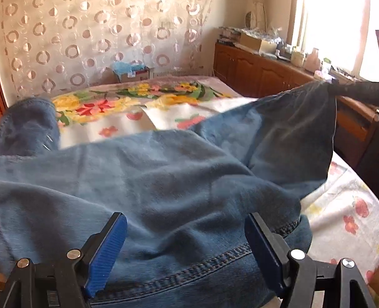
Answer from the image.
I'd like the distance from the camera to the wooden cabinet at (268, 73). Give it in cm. 141 centimeters
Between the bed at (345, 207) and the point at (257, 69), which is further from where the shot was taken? the point at (257, 69)
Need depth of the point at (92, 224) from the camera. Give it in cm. 12 centimeters
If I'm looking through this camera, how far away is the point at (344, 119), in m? 0.91 meters
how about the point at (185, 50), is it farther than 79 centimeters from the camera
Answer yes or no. yes
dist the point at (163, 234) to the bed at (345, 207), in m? 0.27 meters
